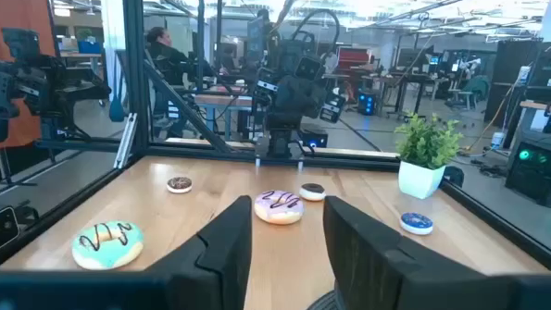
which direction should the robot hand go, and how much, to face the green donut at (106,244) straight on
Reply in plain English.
The gripper is lined up with the green donut at (106,244) once it moves 7.4 inches to the left and 6.3 inches down.

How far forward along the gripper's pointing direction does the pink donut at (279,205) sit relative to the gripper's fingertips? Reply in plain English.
The along-axis distance from the fingertips to the pink donut at (279,205) works out to 13.4 inches.

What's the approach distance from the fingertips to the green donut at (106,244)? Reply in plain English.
Counting only the direction the gripper points, the green donut at (106,244) is ahead of the jaw tips by 8.1 inches.

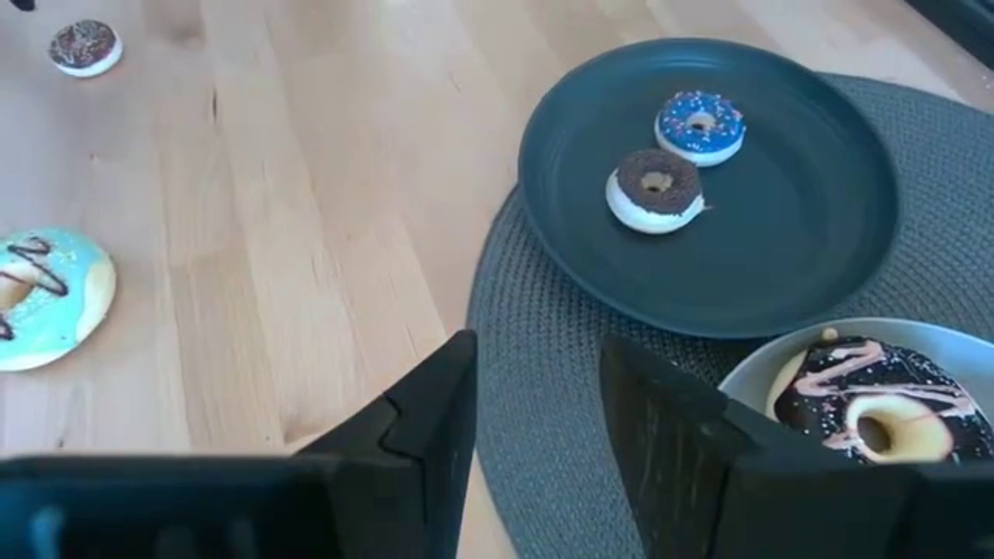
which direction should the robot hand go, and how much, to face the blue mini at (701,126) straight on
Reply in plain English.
The gripper is lined up with the blue mini at (701,126) once it moves 4.3 inches to the right and 1.5 inches up.

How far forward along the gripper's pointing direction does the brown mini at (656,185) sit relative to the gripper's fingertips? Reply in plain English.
The along-axis distance from the fingertips to the brown mini at (656,185) works out to 7.0 inches.

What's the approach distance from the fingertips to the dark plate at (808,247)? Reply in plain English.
Counting only the direction the gripper points, the dark plate is ahead of the jaw tips by 6.1 inches.

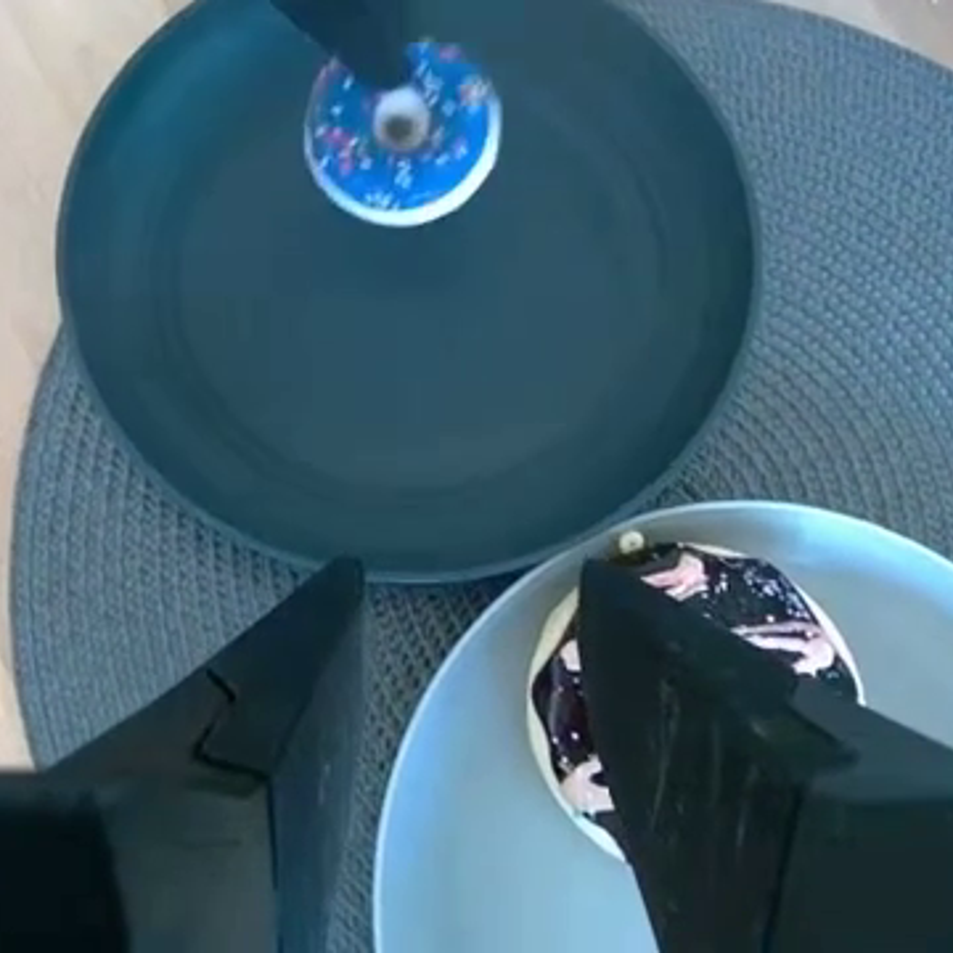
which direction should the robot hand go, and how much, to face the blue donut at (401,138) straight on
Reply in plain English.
The gripper is lined up with the blue donut at (401,138) once it moves 0.3 inches to the left and 2.4 inches up.

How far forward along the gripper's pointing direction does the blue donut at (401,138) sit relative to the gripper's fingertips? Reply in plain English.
The along-axis distance from the fingertips to the blue donut at (401,138) works out to 6.9 inches.

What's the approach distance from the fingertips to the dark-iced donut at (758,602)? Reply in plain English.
Counting only the direction the gripper points, the dark-iced donut at (758,602) is ahead of the jaw tips by 3.6 inches.

